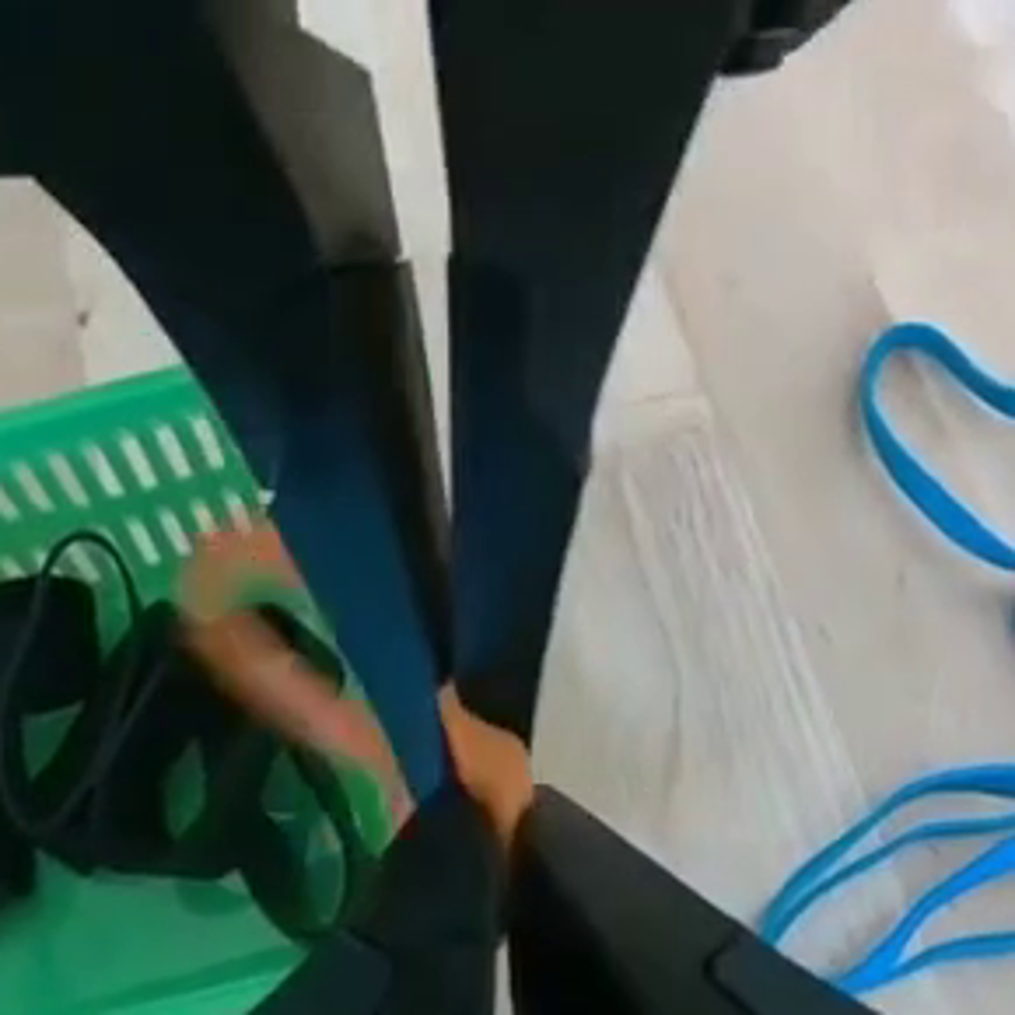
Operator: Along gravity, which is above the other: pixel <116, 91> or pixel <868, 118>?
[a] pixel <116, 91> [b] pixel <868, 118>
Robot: [a]
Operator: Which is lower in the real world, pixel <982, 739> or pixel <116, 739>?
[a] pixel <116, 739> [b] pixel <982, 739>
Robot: [b]
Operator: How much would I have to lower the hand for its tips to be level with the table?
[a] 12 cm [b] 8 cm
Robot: [a]
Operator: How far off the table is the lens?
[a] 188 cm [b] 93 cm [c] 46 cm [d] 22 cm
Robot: [d]
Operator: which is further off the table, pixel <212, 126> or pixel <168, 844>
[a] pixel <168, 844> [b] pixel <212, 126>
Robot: [b]
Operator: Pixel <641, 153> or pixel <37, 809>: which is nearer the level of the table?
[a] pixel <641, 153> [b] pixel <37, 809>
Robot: [b]
